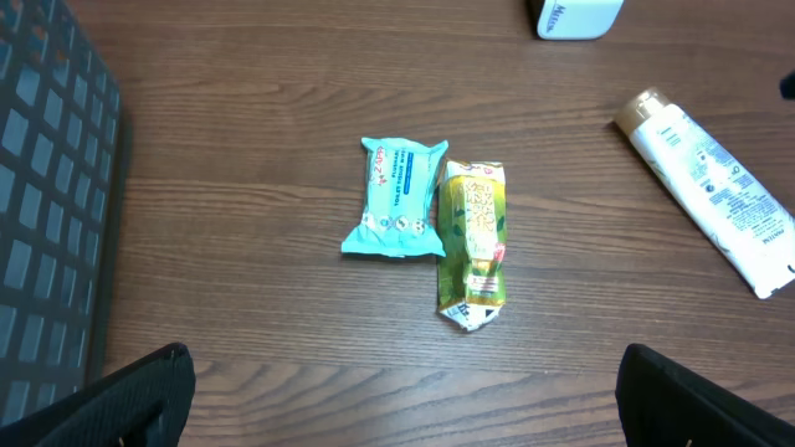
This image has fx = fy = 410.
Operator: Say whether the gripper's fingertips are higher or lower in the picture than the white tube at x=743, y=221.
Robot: lower
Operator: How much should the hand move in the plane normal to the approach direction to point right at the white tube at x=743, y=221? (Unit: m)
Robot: 0.31 to the right, then 0.08 down
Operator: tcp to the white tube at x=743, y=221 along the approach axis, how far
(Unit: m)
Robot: 0.25
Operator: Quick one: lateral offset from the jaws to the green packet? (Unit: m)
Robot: 0.06 to the right
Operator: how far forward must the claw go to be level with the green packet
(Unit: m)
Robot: 0.21
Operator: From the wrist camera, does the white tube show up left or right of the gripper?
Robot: right
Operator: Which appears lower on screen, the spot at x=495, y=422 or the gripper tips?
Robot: the spot at x=495, y=422
